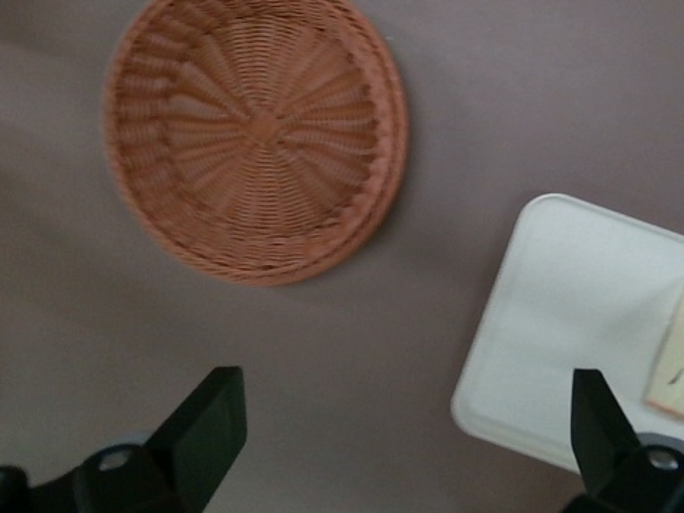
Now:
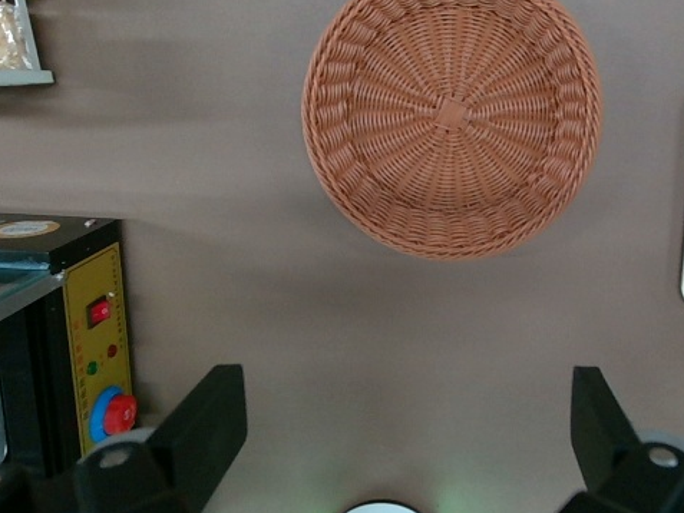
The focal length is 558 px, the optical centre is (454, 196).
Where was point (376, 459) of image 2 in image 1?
hidden
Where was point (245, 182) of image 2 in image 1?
[55, 126]
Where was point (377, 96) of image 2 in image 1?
[202, 86]
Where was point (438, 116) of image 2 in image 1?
[250, 125]
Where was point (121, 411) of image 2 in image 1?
out of view
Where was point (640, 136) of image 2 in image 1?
[456, 221]
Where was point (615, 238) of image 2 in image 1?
[402, 319]
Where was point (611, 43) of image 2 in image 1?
[453, 114]
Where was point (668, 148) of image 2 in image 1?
[483, 243]
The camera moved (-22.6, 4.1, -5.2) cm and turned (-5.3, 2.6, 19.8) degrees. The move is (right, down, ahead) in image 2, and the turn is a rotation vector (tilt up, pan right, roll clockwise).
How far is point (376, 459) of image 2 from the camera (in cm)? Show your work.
Match in image 1: hidden, so can't triangulate
Depth ≈ 69.4 cm
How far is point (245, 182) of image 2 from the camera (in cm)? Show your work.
Match in image 1: (55, 126)
Lens distortion: small
Without the rotation = (55, 126) rotated by (5.3, -2.6, -19.8) degrees = (5, 221)
Shift in x = 5 - 245 = -240 px
Pixels from centre = 5 - 454 = -449 px
Depth = (focal length × move right - pixels from centre × move ahead) / shift = (558 × (-22.6) - (-449) × (-5.2)) / (-240) = (-12610.8 - 2334.8) / (-240) = -14945.6 / (-240) = 62.3 cm
